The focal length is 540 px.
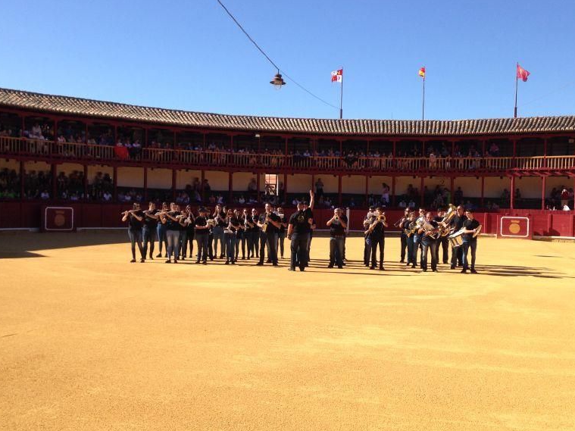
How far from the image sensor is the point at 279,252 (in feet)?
60.0

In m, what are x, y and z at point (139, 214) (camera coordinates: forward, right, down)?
(14.20, -3.86, -0.02)

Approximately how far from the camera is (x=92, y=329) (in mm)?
6824

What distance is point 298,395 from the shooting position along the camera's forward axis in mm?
4634

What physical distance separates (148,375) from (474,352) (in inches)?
137

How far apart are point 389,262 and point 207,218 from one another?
17.6 feet

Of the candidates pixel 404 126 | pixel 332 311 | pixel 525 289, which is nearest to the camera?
pixel 332 311

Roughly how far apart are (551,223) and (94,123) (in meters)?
25.3

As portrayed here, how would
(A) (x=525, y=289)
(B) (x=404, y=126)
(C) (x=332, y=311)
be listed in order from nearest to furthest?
(C) (x=332, y=311) → (A) (x=525, y=289) → (B) (x=404, y=126)

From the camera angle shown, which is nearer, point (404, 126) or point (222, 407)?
point (222, 407)

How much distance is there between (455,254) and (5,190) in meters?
21.5

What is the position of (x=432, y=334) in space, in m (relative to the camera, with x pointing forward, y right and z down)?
(6.81, 1.82, 1.49)

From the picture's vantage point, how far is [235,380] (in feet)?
16.4

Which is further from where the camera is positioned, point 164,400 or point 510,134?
point 510,134

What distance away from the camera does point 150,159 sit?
3106 centimetres

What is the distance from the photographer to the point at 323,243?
23147mm

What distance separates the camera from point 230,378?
5.05m

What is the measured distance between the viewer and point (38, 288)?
388 inches

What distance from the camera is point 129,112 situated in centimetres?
3223

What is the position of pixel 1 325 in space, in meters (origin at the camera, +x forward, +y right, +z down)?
(6.90, -3.60, 1.38)

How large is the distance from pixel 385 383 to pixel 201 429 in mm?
1823

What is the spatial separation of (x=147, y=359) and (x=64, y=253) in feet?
40.5

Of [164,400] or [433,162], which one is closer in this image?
[164,400]
